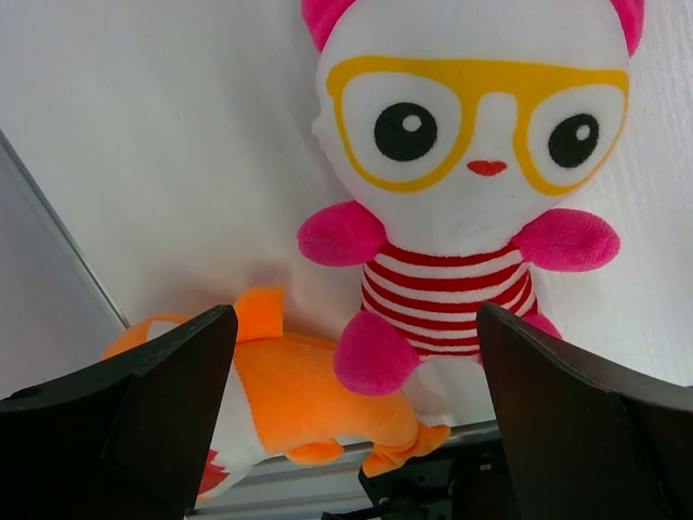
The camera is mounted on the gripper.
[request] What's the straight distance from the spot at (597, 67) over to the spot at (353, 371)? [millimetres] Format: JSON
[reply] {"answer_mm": 159}
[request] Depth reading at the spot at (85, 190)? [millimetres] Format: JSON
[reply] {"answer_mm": 296}
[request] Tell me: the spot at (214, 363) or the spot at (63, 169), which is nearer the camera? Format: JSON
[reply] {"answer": "spot at (214, 363)"}
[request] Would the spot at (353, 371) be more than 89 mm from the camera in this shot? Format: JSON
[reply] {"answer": true}
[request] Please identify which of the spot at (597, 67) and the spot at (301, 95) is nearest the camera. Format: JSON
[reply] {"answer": "spot at (597, 67)"}
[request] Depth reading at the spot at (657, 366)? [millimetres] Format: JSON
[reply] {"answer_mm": 240}
